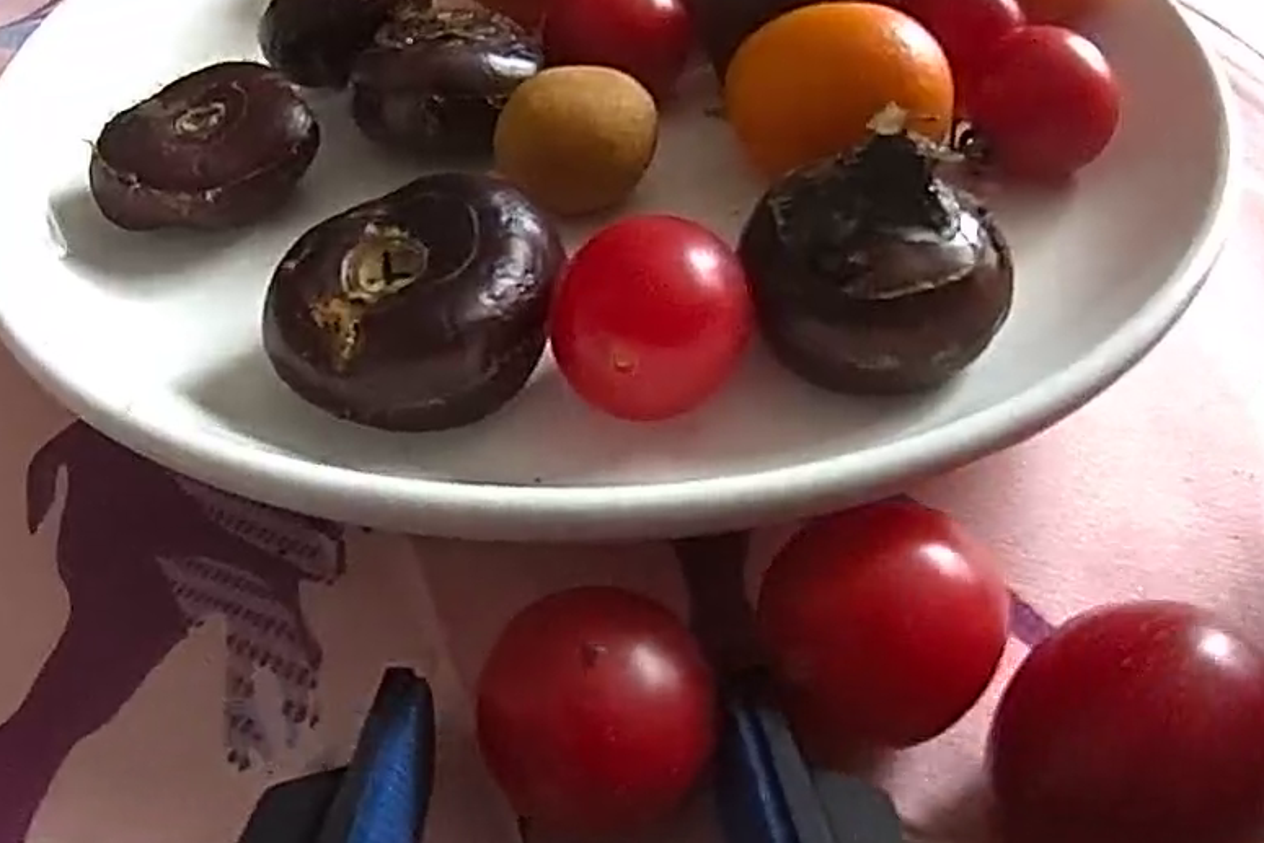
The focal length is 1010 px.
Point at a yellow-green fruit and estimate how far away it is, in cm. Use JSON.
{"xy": [574, 132], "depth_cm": 16.4}
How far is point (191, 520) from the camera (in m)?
0.153
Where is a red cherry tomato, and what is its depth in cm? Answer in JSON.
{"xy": [592, 692], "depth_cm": 10.6}
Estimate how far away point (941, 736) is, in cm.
12.4
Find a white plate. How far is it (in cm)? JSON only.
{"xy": [131, 325], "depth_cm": 15.6}
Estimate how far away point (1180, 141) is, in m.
0.155
